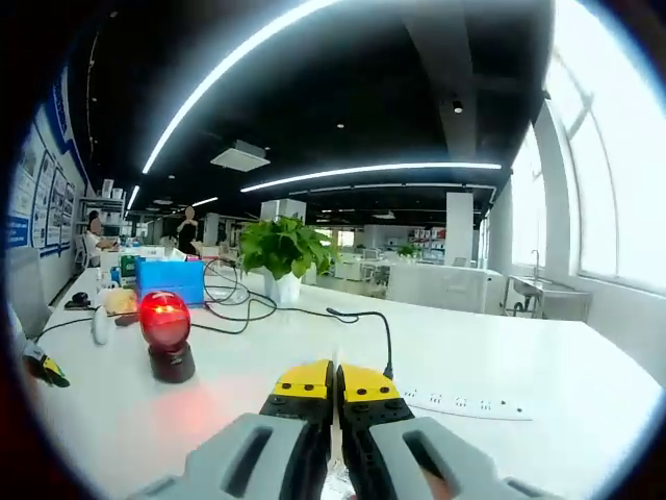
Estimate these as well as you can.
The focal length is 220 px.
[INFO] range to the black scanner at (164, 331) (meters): 0.22
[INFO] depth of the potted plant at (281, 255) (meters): 0.70
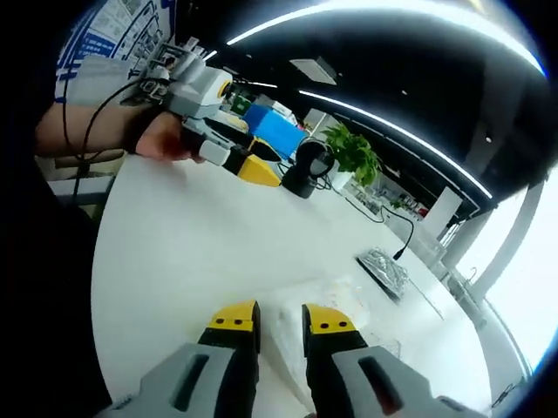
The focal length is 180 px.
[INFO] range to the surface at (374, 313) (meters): 0.19
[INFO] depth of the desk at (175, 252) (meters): 0.12
